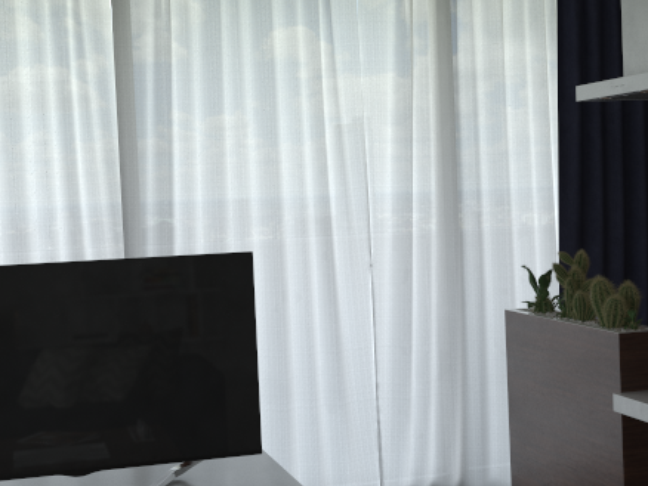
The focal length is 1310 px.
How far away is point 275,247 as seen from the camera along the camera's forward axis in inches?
230

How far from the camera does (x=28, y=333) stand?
4.33 metres

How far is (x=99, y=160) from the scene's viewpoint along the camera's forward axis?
573 cm

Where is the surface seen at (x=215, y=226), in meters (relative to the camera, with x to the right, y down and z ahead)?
(-0.47, -0.07, 5.78)

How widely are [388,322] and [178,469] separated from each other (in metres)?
1.71

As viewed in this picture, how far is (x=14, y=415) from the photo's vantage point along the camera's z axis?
4329mm

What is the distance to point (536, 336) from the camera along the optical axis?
5.07 metres

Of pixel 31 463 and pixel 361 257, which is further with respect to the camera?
pixel 361 257

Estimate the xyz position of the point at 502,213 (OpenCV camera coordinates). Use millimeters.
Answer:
(839, -139, 6105)

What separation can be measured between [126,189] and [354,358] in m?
1.28

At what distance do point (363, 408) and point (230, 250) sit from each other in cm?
96

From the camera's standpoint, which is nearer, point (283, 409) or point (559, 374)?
point (559, 374)

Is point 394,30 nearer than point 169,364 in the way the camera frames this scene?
No

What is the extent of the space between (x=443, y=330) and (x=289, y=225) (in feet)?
2.89

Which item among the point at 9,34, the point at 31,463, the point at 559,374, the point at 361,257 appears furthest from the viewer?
the point at 361,257

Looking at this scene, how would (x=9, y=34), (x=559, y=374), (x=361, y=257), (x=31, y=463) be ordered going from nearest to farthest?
(x=31, y=463) → (x=559, y=374) → (x=9, y=34) → (x=361, y=257)

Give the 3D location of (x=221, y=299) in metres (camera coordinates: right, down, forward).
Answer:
(-0.35, 0.19, 4.48)

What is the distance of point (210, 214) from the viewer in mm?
5794

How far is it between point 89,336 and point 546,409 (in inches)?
70.2

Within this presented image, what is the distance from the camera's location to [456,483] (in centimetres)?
613

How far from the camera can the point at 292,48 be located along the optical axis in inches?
231

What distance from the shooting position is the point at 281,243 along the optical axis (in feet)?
19.2

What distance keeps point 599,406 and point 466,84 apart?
6.71 feet
